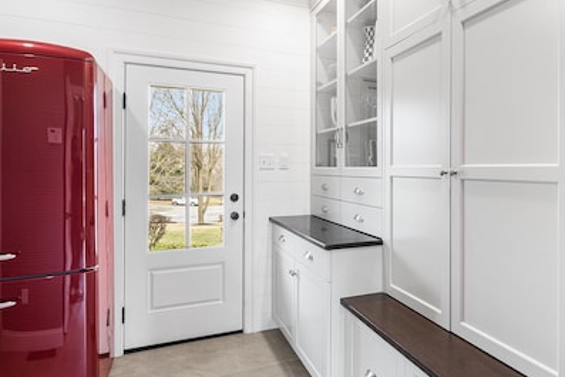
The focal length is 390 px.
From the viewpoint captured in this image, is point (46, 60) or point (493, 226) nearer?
point (493, 226)

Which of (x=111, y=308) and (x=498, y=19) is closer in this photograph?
(x=498, y=19)

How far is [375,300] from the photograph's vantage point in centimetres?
197

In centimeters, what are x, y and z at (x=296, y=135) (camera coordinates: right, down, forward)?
(14, -44, 324)

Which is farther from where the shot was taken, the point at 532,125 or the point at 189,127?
the point at 189,127

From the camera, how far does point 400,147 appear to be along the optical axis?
190 cm

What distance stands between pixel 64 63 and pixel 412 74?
1.70 m

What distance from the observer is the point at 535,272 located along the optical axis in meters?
1.15

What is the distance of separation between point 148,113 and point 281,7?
1.34 m

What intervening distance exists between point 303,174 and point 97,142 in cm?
155

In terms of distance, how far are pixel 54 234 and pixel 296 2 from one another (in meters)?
2.38

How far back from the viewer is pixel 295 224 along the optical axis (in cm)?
283

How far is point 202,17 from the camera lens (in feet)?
9.94

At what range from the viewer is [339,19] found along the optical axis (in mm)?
2601

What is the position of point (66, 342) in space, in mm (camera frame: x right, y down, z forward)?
(-1059, 765, 2215)

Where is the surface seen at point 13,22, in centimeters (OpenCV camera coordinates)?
(-165, -105, 269)

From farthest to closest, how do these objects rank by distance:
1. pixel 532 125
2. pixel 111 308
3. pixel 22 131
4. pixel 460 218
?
1. pixel 111 308
2. pixel 22 131
3. pixel 460 218
4. pixel 532 125

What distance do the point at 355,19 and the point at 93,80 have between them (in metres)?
1.55

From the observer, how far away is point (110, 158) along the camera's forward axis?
2815mm

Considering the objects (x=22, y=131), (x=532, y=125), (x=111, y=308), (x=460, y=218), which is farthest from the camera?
(x=111, y=308)

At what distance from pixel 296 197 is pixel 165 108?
1190 millimetres

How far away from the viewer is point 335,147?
9.07 feet

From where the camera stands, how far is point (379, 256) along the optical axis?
2.09m
